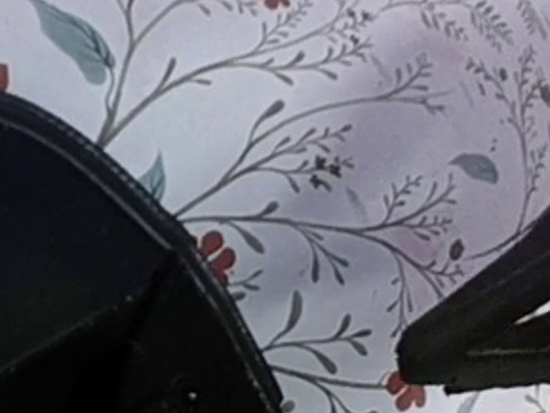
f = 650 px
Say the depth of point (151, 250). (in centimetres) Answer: 10.6
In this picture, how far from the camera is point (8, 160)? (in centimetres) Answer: 9.1
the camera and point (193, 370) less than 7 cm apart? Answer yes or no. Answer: No
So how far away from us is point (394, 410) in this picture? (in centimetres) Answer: 17.9
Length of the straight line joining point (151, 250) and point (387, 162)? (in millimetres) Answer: 111
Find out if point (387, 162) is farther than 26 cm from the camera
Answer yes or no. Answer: No
